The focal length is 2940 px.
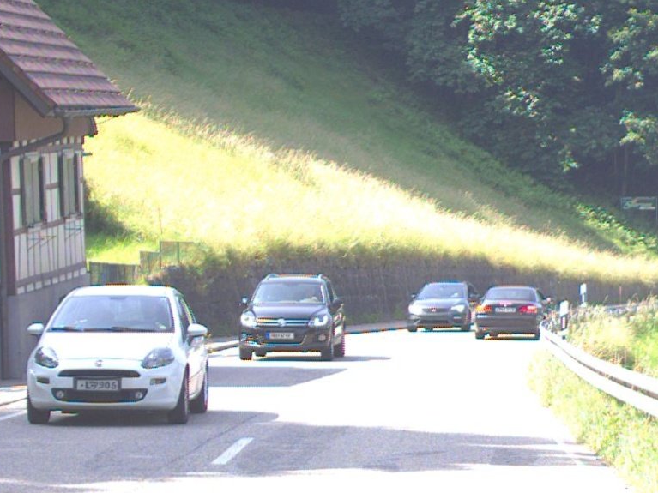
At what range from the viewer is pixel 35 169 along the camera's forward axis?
43679mm

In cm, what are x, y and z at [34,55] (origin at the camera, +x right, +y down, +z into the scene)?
(-425, -275, 4291)

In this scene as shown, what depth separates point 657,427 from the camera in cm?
2487

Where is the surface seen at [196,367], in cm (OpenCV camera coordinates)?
(-142, 128, 3152)

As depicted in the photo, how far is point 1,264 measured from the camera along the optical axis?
43875mm

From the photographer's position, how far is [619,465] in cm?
2470

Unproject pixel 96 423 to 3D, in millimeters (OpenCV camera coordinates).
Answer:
(-2430, 1838, 30816)

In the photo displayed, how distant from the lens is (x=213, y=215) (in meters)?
76.2

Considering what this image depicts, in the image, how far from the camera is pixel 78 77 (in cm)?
4488

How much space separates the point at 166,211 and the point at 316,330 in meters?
18.7

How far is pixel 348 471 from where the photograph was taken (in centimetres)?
2379

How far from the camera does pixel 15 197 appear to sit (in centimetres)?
4375

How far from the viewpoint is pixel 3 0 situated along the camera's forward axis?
1773 inches
